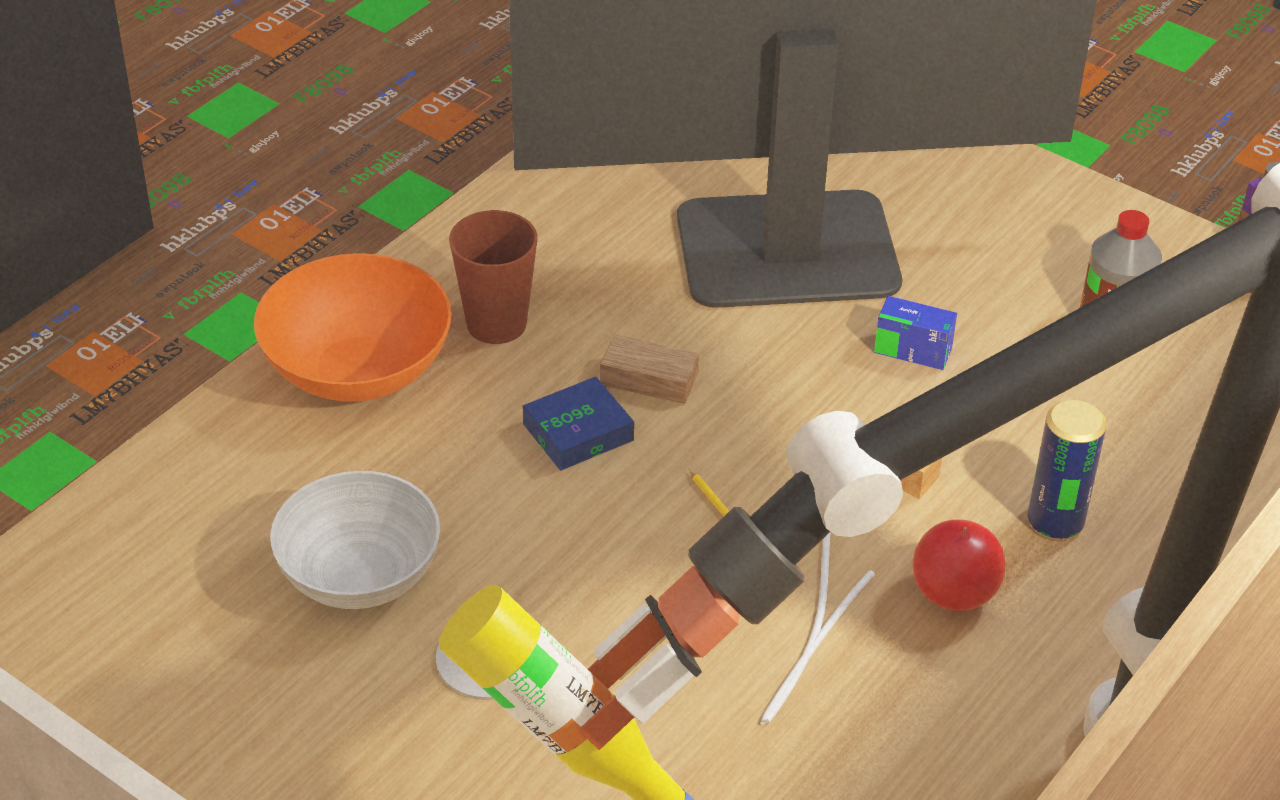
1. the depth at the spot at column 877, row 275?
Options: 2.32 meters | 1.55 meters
2.32 meters
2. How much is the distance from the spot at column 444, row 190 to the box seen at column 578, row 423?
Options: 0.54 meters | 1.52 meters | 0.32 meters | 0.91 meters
1.52 meters
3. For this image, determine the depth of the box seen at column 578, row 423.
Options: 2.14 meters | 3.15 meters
2.14 meters
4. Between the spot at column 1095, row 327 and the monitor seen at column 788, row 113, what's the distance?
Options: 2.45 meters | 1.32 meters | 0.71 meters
0.71 meters
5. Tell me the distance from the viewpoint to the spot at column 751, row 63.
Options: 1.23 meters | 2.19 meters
2.19 meters
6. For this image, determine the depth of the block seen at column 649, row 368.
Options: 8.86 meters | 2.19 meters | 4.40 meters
2.19 meters
